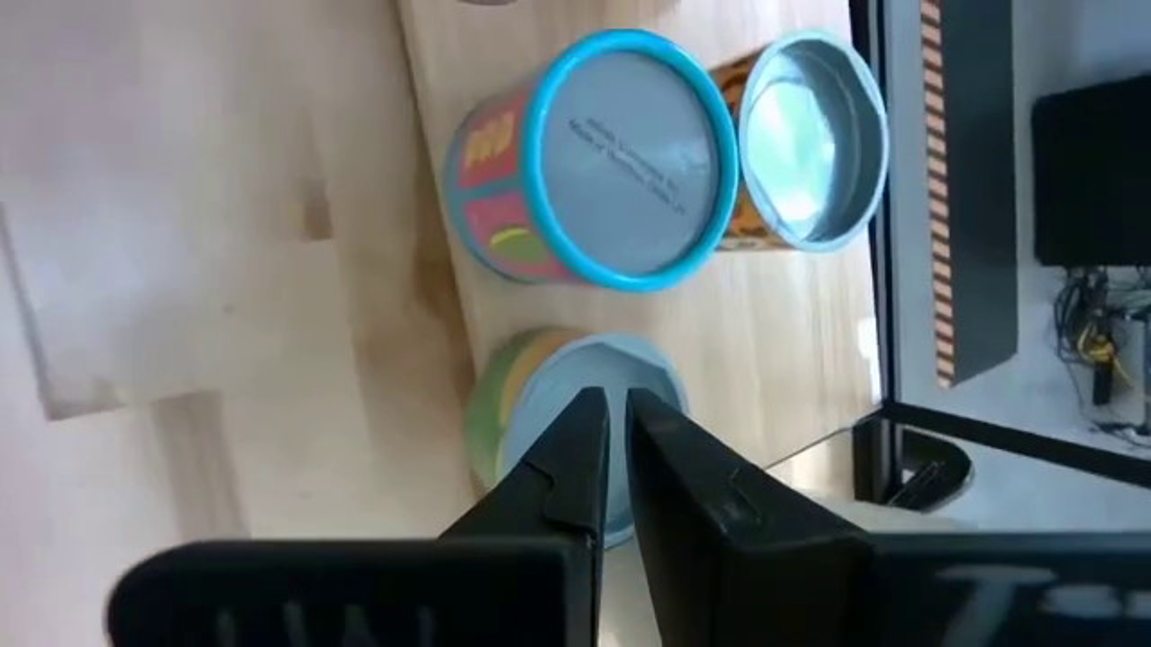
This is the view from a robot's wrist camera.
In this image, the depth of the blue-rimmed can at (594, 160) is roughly 5.7 inches.
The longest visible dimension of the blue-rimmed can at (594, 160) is 3.3 inches.
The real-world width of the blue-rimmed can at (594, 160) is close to 2.3 inches.
